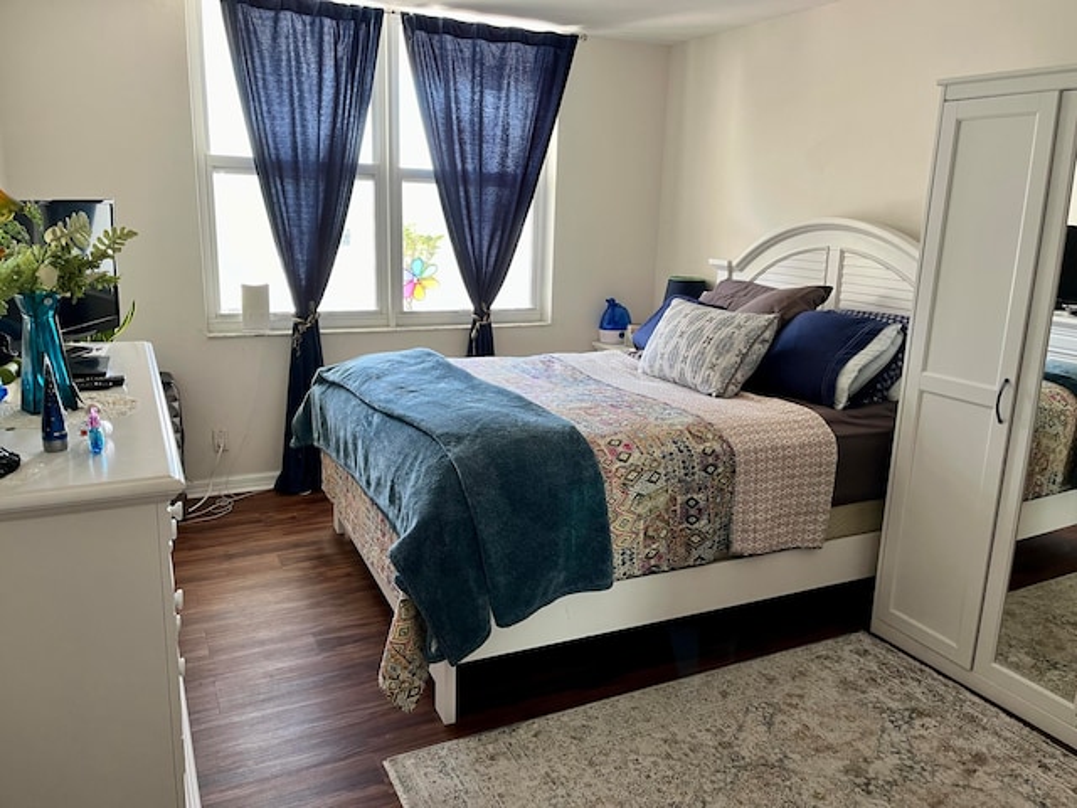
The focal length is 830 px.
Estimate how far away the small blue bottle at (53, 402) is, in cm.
150.4
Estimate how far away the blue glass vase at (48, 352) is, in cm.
169.7
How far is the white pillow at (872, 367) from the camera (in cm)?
309.6
